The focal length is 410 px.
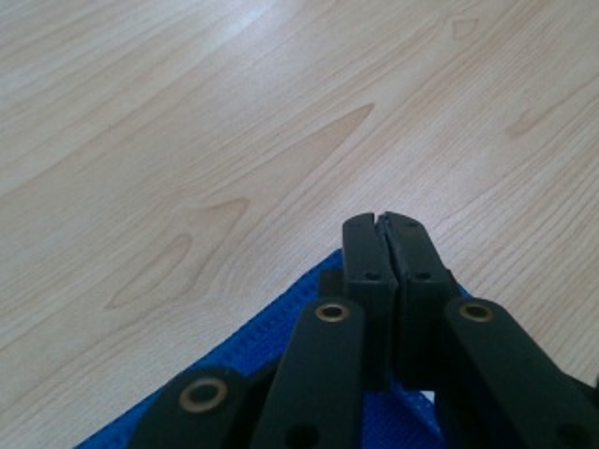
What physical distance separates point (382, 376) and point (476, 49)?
0.181m

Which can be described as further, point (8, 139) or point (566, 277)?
point (8, 139)

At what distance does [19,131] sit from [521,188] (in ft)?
0.687

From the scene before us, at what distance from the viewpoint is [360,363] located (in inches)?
2.34

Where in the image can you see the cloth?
[264, 332]

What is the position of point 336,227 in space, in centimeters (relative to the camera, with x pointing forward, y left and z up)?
(15.6, -1.4, -0.1)

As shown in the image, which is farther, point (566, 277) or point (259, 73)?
point (259, 73)

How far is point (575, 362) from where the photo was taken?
0.434ft

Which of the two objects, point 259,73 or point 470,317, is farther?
point 259,73

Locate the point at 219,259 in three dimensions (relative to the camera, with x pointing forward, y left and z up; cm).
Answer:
(15.2, 2.9, -1.3)

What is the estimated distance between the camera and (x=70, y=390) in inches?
5.30

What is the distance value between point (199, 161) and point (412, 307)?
0.391 feet

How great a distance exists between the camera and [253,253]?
6.00 inches

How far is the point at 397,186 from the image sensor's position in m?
0.163

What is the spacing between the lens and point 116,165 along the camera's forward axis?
17.0 cm

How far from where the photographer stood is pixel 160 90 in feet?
0.611

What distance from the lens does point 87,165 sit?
0.558 feet
